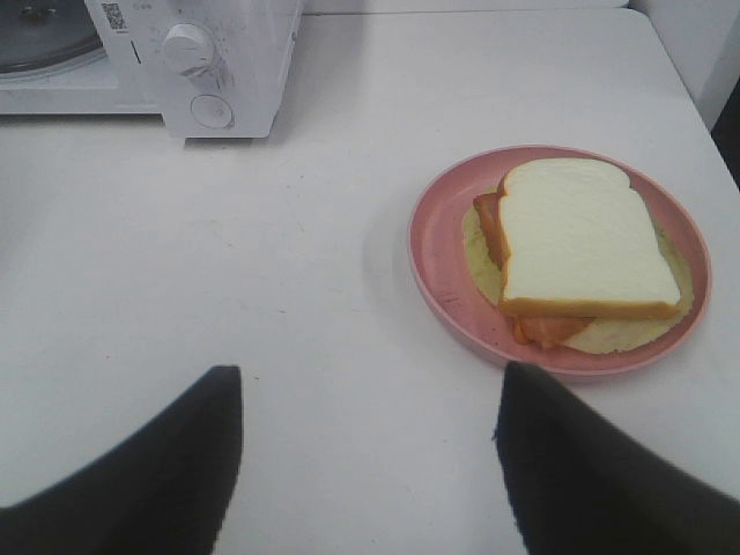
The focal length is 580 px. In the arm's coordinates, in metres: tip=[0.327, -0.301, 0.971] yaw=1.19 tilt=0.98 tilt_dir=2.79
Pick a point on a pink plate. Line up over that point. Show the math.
Pink plate: pixel (445, 272)
Going straight down, the gripper lands: below the picture
Error right in the picture ≈ 0.053 m
Error up in the picture ≈ 0.194 m
Picture right, in the arm's axes = (cos(yaw), sin(yaw)) = (cos(1.19), sin(1.19)) = (0.372, 0.928)
Picture up, in the arm's axes = (-sin(yaw), cos(yaw)) = (-0.928, 0.372)
Move = error right × picture right + error up × picture up = 0.053 × (0.372, 0.928) + 0.194 × (-0.928, 0.372) = (-0.160, 0.121) m
Target = tip + move = (0.327, -0.301) + (-0.160, 0.121) = (0.167, -0.180) m
Length of the move = √((-0.160)² + 0.121²) = 0.201 m
Lined up to begin with (within 0.02 m)? 0.201 ≥ 0.02, so no
